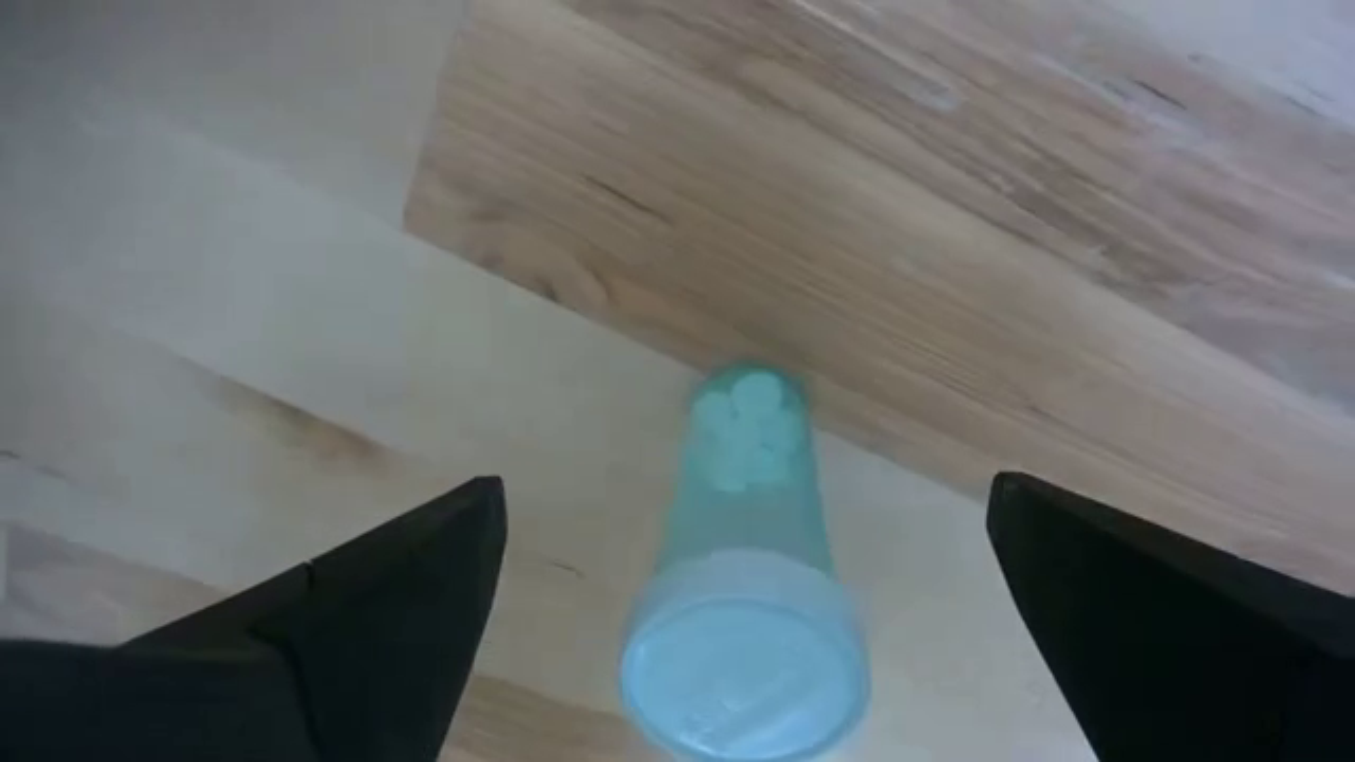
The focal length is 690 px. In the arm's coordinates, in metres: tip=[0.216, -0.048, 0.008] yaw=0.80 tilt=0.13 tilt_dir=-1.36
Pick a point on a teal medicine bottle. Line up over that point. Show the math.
Teal medicine bottle: at (739, 487)
Going straight down, the gripper lands at: (746, 506)
Error right in the image ≈ -0.001 m
Error up in the image ≈ 0.011 m
Image right, in the arm's axes = (cos(yaw), sin(yaw)) = (cos(0.80), sin(0.80)) = (0.697, 0.717)
Image up, in the arm's axes = (-sin(yaw), cos(yaw)) = (-0.717, 0.697)
Move = error right · image right + error up · image up = -0.001 · (0.697, 0.717) + 0.011 · (-0.717, 0.697) = (-0.009, 0.007) m
Target = tip + move = (0.216, -0.048) + (-0.009, 0.007) = (0.207, -0.041) m
Distance to move = √((-0.009)² + 0.007²) = 0.011 m
Lined up already (within 0.02 m)? 0.011 < 0.02, so yes
